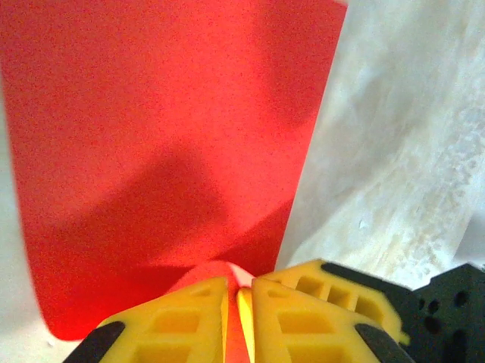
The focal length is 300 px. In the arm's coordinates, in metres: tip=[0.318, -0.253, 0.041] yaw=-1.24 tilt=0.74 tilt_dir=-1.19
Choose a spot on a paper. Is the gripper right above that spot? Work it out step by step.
Paper: at (167, 151)
Spot straight below the gripper: (192, 254)
Error right in the picture ≈ -0.006 m
Error up in the picture ≈ 0.041 m
Picture right, in the arm's axes = (cos(yaw), sin(yaw)) = (cos(-1.24), sin(-1.24)) = (0.325, -0.946)
Picture up, in the arm's axes = (-sin(yaw), cos(yaw)) = (0.946, 0.325)
Move = error right × picture right + error up × picture up = -0.006 × (0.325, -0.946) + 0.041 × (0.946, 0.325) = (0.037, 0.019) m
Target = tip + move = (0.318, -0.253) + (0.037, 0.019) = (0.355, -0.234) m
Distance to move = √(0.037² + 0.019²) = 0.042 m
Lined up (within 0.02 m)? 0.042 ≥ 0.02, so no
